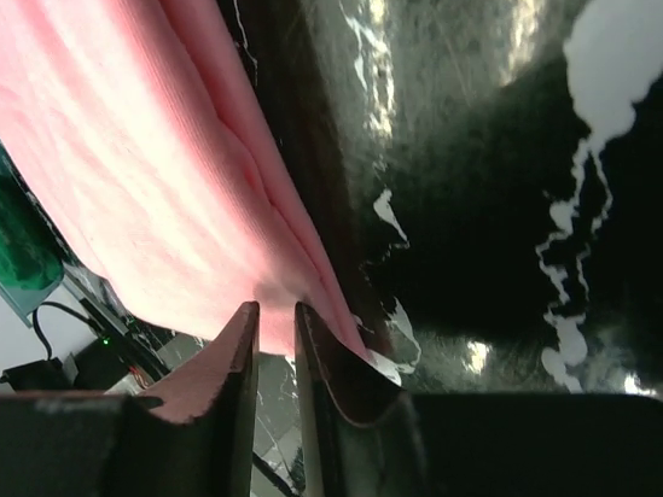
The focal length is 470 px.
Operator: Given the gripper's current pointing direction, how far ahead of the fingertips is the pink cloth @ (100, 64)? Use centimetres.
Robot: Around 2.7 centimetres forward.
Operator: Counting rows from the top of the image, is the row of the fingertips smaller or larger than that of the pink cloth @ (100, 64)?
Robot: The row number is larger for the fingertips.
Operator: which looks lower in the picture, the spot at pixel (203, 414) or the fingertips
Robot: The spot at pixel (203, 414) is lower in the picture.
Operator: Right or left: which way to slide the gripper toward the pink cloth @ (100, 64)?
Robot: Easy: left.
